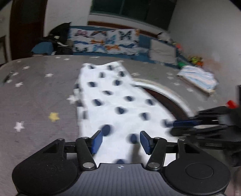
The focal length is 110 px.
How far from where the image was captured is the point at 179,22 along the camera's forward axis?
190.3cm

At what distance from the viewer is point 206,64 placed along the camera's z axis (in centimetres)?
153.8

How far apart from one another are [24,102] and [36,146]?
11.7 centimetres

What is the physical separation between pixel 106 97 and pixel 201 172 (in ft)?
0.71

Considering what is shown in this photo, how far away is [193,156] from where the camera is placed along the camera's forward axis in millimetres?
60

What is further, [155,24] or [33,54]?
[155,24]

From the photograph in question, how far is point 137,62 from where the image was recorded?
0.49 metres

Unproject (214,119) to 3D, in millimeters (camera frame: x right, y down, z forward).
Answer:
(180, 25, 160)

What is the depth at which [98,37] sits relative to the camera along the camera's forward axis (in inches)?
56.94

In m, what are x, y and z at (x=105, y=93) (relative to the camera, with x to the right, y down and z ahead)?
(-0.036, -0.029, 0.250)

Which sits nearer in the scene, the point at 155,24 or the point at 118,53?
the point at 118,53

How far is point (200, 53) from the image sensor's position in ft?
5.31

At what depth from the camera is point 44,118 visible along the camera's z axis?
17.0 centimetres

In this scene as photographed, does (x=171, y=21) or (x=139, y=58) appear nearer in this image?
(x=139, y=58)

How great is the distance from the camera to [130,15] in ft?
6.53

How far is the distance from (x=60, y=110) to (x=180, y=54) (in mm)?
2520

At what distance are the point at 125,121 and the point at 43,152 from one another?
0.15 meters

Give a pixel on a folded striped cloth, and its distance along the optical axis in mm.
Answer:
(197, 79), 452 mm
